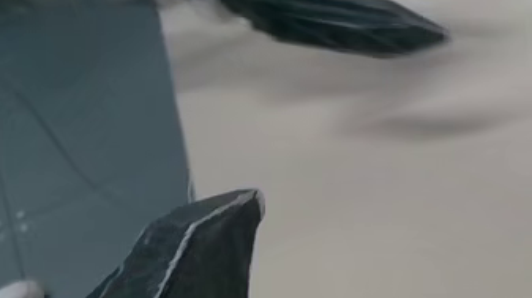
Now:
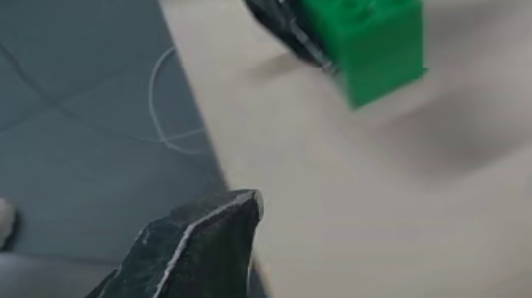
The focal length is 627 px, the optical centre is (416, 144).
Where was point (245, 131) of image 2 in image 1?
hidden
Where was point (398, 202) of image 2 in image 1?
out of view
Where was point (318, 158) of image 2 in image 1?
[319, 279]
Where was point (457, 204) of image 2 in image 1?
out of view
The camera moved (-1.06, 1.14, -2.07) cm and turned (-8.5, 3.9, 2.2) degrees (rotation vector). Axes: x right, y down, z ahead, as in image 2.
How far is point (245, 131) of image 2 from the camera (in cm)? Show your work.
Same point in image 1: hidden, so can't triangulate
Depth ≈ 26.5 cm
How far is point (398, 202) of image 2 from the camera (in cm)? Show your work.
Same point in image 1: out of view, so can't triangulate
Depth ≈ 24.4 cm
